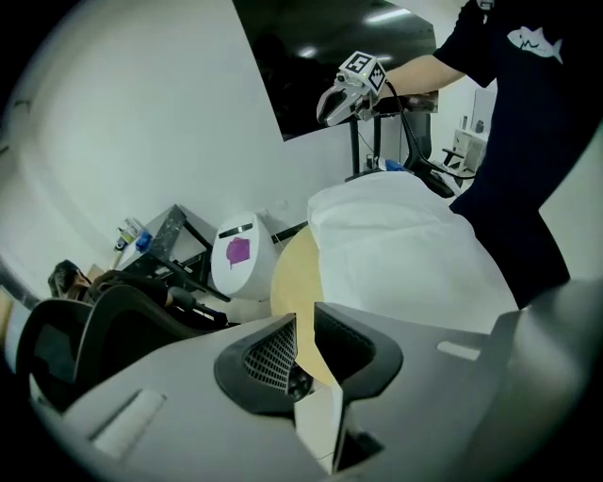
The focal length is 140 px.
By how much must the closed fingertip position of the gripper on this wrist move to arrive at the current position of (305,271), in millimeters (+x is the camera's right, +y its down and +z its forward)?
(-1, 56, 329)

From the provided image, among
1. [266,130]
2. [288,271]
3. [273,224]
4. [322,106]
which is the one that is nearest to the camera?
[322,106]

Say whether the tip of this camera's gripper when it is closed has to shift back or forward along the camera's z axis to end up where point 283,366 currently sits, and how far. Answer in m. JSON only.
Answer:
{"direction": "back", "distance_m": 0.031}

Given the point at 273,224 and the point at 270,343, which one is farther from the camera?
the point at 273,224

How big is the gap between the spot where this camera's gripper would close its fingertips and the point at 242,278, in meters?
0.794

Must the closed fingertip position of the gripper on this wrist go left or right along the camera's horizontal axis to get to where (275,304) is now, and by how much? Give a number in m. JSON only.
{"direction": "left", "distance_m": 0.089}

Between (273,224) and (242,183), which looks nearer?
(242,183)

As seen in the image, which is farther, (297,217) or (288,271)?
(297,217)

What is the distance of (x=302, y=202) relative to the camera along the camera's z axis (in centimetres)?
128.4

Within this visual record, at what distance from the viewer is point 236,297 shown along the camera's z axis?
0.819m

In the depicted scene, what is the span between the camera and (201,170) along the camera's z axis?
0.813m

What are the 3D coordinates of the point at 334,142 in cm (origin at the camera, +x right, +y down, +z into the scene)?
(23.4, -73.0, 96.6)

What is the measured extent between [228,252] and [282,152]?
0.791 meters

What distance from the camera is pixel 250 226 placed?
39.09 inches

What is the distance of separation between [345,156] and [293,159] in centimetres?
44.4

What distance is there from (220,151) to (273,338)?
108.6 centimetres

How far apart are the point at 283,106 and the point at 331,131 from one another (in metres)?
0.618

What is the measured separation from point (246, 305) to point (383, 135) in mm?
1863

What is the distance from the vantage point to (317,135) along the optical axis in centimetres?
89.8

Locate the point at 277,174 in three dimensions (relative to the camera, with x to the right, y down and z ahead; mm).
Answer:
(-201, -480, 1030)

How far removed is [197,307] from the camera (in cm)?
54.2

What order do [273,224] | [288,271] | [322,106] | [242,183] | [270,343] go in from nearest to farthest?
[270,343] → [322,106] → [288,271] → [242,183] → [273,224]

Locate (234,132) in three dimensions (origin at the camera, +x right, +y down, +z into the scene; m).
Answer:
(-0.441, -0.668, 0.729)

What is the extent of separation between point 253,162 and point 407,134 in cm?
128.8

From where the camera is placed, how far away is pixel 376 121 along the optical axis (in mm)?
721

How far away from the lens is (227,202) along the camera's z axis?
104.6cm

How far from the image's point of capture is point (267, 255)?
0.983 metres
